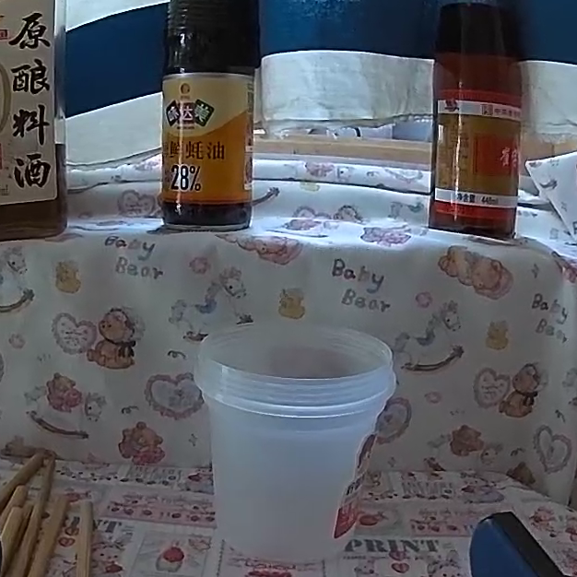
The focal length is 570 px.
Question: If the translucent plastic cup and the red-capped bottle at <475, 73> traded places in a tray, with the red-capped bottle at <475, 73> moving to where the translucent plastic cup is, which way in the image would the red-capped bottle at <475, 73> move, left or right?
Answer: left

Question: If someone said the translucent plastic cup is to the right of the red-capped bottle at <475, 73> in this photo, would they be right?
Answer: no

Question: Suppose the image is mirrored top-to-bottom; is the translucent plastic cup then positioned lower in it than the red-capped bottle at <475, 73>?
Answer: no

